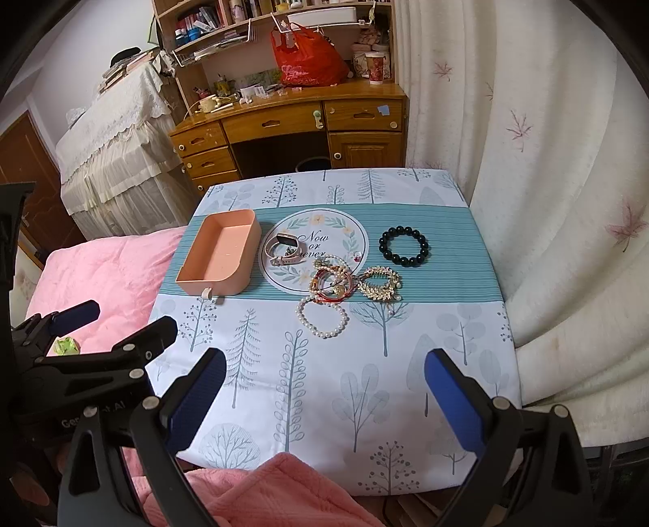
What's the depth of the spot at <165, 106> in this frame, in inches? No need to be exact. 36 in from the camera.
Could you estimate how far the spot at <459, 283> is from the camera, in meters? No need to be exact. The depth is 0.37 m.
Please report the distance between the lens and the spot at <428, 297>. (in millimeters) That's 366 mm.
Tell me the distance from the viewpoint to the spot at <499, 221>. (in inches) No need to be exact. Looks like 14 in.
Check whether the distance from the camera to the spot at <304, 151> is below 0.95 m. No
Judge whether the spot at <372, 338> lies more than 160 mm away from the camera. Yes
